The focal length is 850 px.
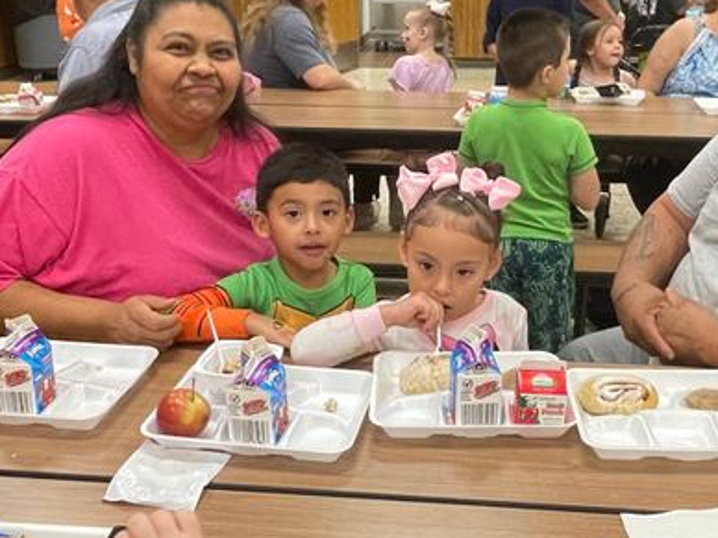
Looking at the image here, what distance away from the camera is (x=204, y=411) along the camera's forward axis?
53.3 inches

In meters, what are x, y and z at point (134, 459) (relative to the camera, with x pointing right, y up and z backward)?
(-0.32, -0.28, -1.29)

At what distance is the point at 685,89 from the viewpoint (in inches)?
159

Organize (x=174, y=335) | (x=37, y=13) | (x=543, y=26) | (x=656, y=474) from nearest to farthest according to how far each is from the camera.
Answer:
(x=656, y=474) < (x=174, y=335) < (x=543, y=26) < (x=37, y=13)

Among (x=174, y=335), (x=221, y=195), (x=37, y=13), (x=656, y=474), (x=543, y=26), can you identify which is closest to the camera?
(x=656, y=474)

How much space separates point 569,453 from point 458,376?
0.21 metres

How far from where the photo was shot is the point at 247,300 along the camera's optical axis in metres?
1.82

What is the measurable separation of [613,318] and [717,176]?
5.21 ft

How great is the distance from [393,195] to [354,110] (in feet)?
2.48

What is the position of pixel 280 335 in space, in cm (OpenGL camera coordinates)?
(-14, -12, -162)

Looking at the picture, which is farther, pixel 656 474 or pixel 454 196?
pixel 454 196

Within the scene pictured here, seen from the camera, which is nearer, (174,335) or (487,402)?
(487,402)

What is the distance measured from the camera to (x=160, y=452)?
1316mm

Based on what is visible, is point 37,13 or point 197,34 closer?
point 197,34

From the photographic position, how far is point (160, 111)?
6.15 feet

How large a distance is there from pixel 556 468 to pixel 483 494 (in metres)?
0.13

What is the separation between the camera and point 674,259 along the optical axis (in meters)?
1.98

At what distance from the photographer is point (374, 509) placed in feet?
3.85

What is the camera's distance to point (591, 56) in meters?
4.19

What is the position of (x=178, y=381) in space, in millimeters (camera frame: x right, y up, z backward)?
(-307, -193, -1516)

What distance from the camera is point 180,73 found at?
5.89 feet

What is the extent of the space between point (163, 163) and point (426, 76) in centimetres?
299

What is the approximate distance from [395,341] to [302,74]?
2938 millimetres
